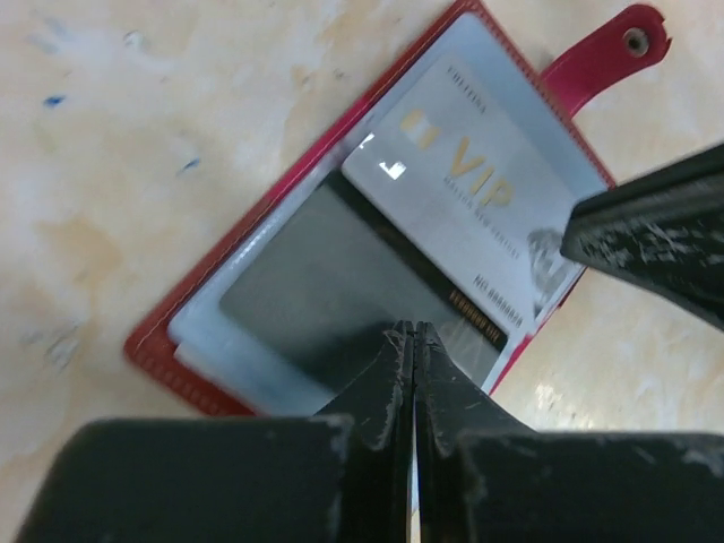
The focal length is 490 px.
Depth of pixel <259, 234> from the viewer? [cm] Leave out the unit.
14.2
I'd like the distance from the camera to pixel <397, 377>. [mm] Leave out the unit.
100
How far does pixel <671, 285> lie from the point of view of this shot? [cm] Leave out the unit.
11.5
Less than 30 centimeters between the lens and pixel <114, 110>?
Yes
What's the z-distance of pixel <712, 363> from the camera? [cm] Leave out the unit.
21.9
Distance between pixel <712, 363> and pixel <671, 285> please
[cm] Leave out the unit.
14.5
